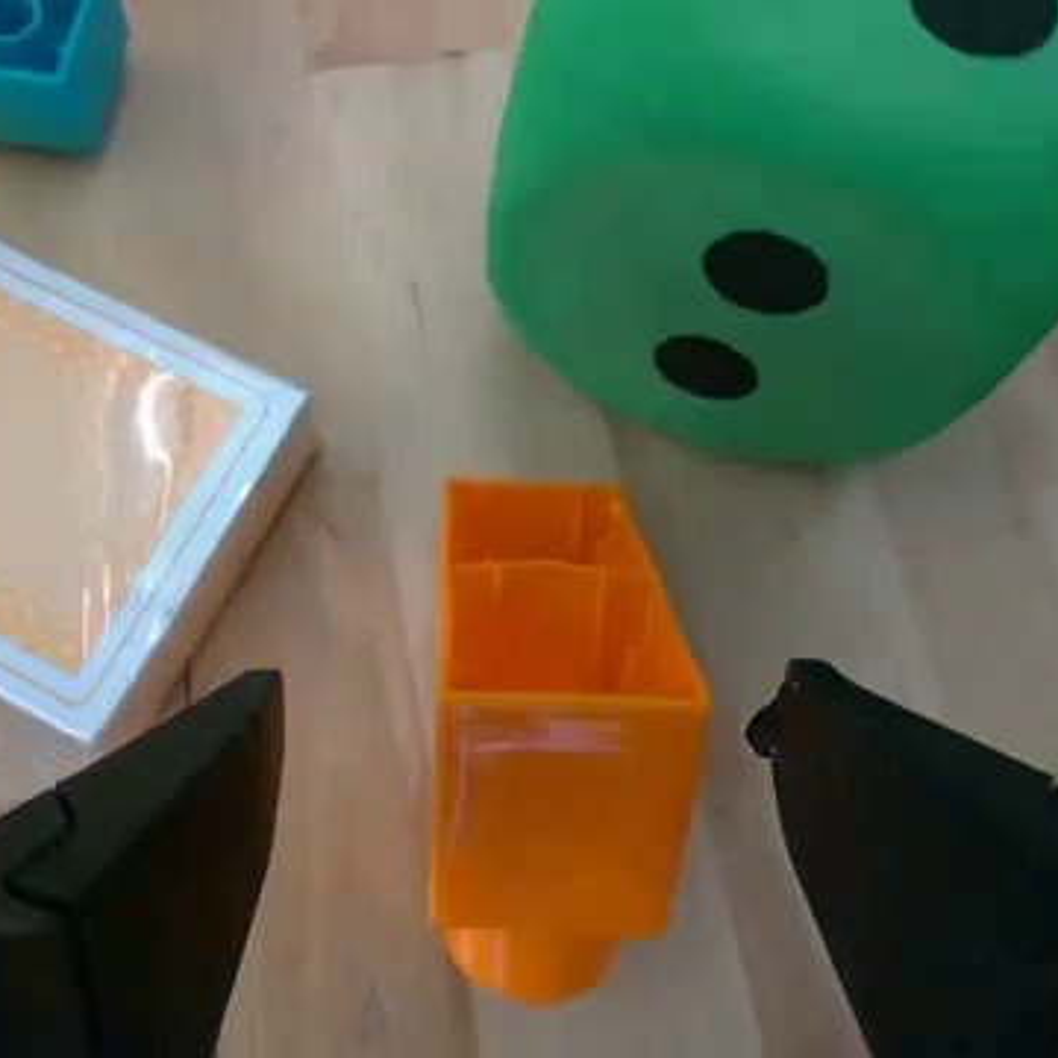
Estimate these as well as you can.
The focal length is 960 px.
Given a maximum jaw aperture of 20 millimetres, is the orange block at 556,721 too wide to be grasped between the jaws? Answer yes or no.

yes

Given the orange block at 556,721, is the green die left or right of it in the image?

right

For moving the green die to the orange block at 556,721, state the direction in the image: up or down.

down

